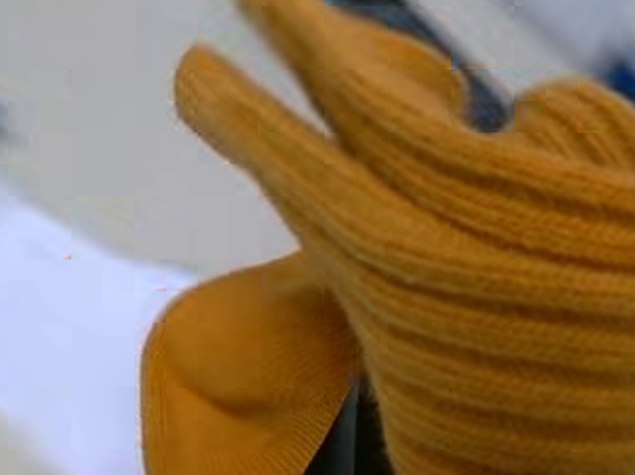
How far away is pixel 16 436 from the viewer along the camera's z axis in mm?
258

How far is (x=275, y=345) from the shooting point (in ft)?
0.362

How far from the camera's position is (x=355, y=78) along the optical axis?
0.197ft

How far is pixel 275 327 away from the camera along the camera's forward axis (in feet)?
0.369

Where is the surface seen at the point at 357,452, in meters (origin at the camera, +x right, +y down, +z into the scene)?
(0.003, 0.019, 0.067)

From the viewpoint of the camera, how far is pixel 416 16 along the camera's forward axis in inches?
18.33

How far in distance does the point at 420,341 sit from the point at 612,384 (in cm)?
1.4

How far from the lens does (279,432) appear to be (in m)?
0.106

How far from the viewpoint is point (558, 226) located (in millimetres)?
55

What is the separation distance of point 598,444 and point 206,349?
0.244 feet

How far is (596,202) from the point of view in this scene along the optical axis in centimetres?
6.3

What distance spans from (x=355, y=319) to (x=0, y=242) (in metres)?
0.260

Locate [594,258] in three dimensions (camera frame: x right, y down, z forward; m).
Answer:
(0.022, 0.002, 0.059)

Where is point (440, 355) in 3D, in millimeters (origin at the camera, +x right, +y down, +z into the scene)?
(9, 9, 55)

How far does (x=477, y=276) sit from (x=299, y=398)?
56 millimetres

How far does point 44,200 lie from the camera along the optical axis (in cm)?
31.6

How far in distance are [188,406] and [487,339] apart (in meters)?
0.073
